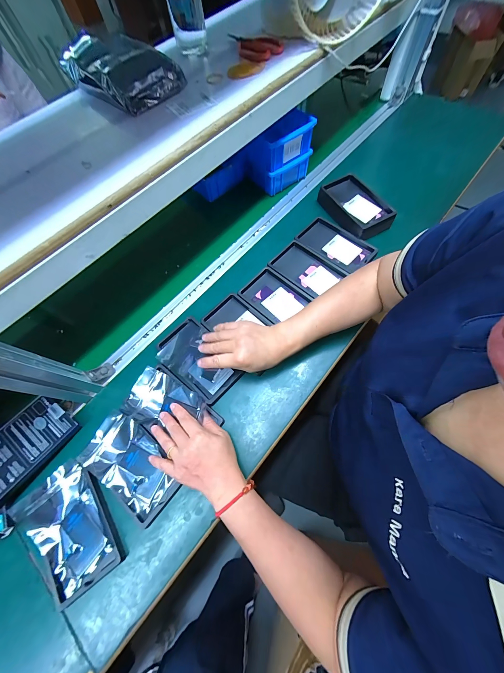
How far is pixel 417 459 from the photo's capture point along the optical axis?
0.182 metres

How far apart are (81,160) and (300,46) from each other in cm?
42.8

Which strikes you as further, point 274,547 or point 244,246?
point 244,246

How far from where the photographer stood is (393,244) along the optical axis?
2.777 ft

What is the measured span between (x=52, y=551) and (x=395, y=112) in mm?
1273

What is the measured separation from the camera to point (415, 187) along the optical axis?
742 millimetres

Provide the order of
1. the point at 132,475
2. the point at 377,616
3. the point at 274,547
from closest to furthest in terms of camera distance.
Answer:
the point at 377,616 → the point at 274,547 → the point at 132,475

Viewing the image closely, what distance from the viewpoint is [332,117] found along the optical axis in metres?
0.725

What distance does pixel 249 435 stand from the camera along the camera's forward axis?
1.288ft

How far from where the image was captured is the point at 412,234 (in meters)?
0.829

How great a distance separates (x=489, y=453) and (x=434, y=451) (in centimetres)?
3.0

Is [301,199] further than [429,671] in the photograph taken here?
Yes

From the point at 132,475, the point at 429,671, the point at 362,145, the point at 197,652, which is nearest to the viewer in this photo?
the point at 429,671

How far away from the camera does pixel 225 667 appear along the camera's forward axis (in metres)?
0.491

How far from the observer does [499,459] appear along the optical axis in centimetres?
15.6

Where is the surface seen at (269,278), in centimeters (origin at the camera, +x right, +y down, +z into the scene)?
(3.7, -12.3, 50.3)

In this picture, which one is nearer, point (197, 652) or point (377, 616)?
point (377, 616)

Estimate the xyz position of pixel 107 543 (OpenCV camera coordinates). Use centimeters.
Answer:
(-21.1, 30.1, 34.8)

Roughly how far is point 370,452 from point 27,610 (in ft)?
1.682

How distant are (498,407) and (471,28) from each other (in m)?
2.673

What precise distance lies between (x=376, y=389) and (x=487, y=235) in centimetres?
16.9

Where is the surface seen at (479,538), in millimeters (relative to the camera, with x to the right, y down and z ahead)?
(131, 116, 137)

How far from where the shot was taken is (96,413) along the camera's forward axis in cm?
44.0
